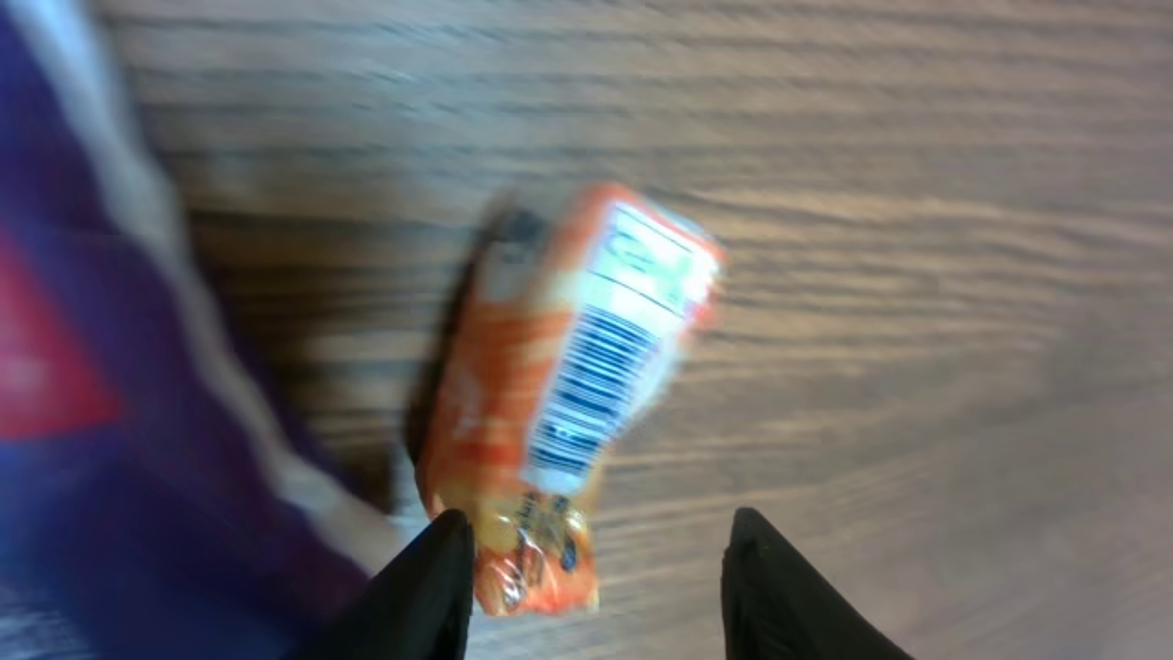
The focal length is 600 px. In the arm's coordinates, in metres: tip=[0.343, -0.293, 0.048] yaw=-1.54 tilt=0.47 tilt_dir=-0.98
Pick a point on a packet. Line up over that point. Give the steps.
Packet: at (583, 310)
Spot straight below the gripper: (545, 494)
Offset right in the picture: about 0.010 m
Offset up in the picture: about 0.033 m
Picture right, in the arm's axes = (cos(yaw), sin(yaw)) = (cos(-1.54), sin(-1.54)) = (0.031, -1.000)
Picture up, in the arm's axes = (-sin(yaw), cos(yaw)) = (1.000, 0.031)
Move = offset right * picture right + offset up * picture up = 0.010 * (0.031, -1.000) + 0.033 * (1.000, 0.031) = (0.033, -0.009) m
Target = tip + move = (0.343, -0.293) + (0.033, -0.009) = (0.376, -0.302) m
Distance to move = sqrt(0.033^2 + (-0.009)^2) = 0.034 m
Lined up before moving (within 0.02 m)? 0.034 >= 0.02, so no
